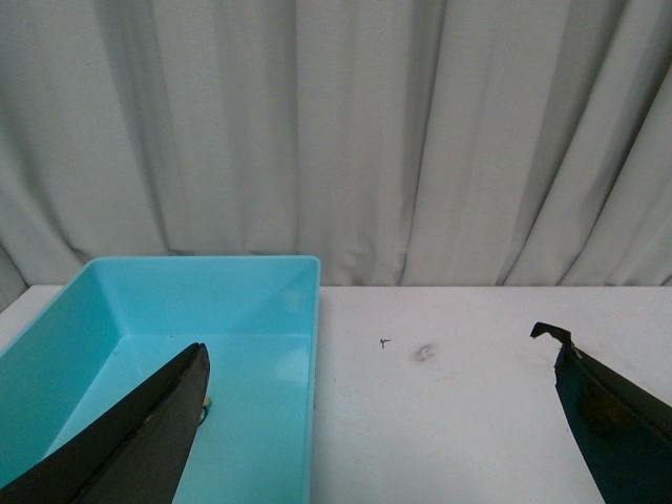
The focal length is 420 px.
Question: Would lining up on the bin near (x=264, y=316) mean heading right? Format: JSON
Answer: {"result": false}

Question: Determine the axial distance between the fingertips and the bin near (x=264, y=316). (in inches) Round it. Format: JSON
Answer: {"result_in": 12}

